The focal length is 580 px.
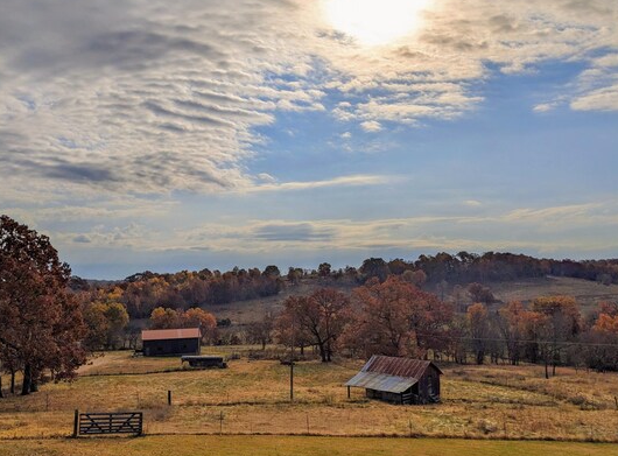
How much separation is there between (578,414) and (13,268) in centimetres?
5310

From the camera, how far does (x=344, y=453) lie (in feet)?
118

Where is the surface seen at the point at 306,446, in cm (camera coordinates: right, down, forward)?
(-18, 1393, 3744)

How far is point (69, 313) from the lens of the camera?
203ft

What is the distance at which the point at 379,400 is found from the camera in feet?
203

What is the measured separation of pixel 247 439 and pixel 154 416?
1125cm

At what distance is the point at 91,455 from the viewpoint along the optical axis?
32.7 meters

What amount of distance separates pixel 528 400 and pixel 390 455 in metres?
31.3

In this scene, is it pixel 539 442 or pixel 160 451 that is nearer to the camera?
pixel 160 451

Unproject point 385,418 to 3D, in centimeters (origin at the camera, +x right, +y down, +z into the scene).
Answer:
(653, 1622, 4991)

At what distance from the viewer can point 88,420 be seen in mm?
38574

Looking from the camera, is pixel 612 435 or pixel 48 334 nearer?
pixel 612 435

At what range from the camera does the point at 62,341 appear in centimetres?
5849

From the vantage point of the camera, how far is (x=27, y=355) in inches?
2090

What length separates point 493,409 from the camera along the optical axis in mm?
53928

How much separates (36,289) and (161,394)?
17.0 meters

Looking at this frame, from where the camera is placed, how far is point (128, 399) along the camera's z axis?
5730cm

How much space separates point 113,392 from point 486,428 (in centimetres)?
3946

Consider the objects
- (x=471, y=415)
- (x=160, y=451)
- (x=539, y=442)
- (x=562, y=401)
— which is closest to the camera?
(x=160, y=451)

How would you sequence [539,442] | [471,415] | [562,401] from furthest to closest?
[562,401] → [471,415] → [539,442]

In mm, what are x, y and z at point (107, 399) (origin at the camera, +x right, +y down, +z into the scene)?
(-19653, 16746, 57350)

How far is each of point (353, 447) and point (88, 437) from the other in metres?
17.0
